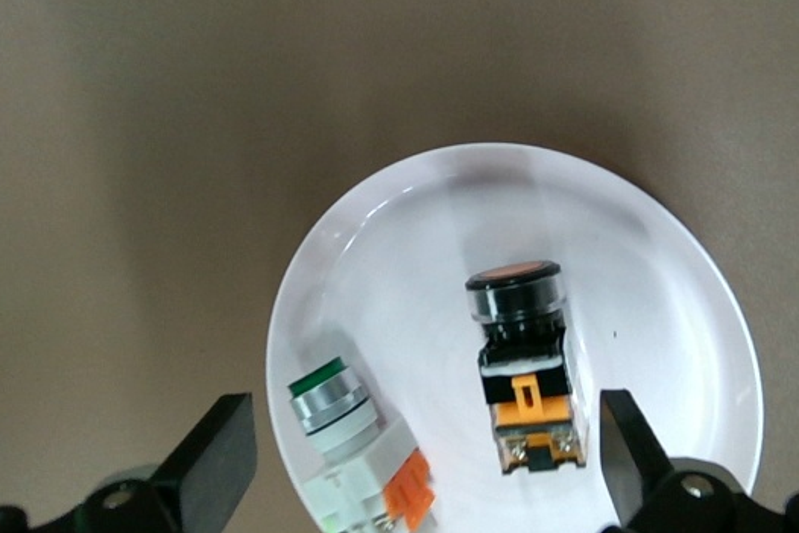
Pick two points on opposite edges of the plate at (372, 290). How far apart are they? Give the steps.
Physical size ~ 18.0 cm
Opposite edges: (268, 346), (752, 346)
Size in the image = 752 - 268 = 484 px
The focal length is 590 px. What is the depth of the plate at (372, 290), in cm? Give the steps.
Distance from the camera = focal length * physical size / size in the image = 590 * 18.0 / 484 = 21.9 cm
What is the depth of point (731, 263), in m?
0.21
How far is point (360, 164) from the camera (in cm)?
24.5
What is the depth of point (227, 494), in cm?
13.1
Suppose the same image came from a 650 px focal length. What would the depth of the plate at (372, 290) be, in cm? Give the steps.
Distance from the camera = focal length * physical size / size in the image = 650 * 18.0 / 484 = 24.2 cm
